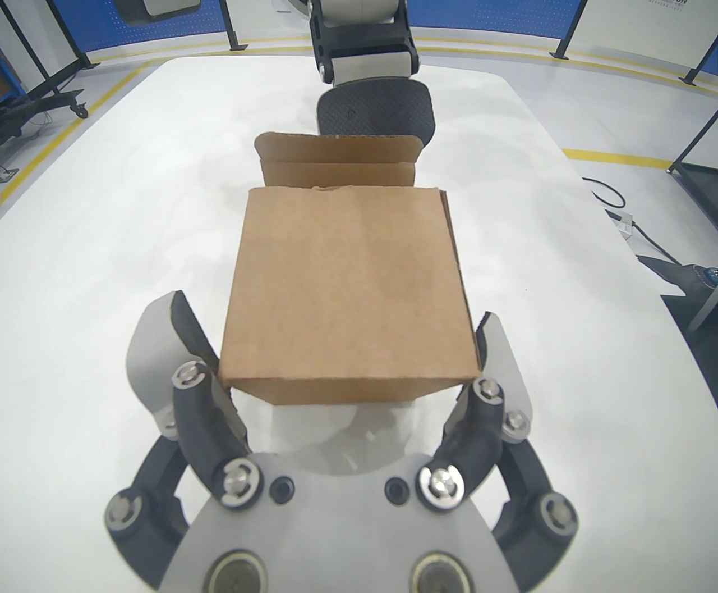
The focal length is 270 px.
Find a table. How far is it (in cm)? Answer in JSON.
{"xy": [111, 223], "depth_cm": 22.4}
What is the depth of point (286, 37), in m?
2.182
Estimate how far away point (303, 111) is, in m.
0.337
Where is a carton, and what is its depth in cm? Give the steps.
Location: (348, 292)
Endpoints: (235, 268), (459, 273)
Apparent span = √((459 - 235)² + (273 - 268)²) = 224 px
Real span ≈ 8.3 cm
Depth = focal length · real span / apparent span = 270 · 8.3 / 224 = 10.0 cm
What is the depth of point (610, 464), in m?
0.135
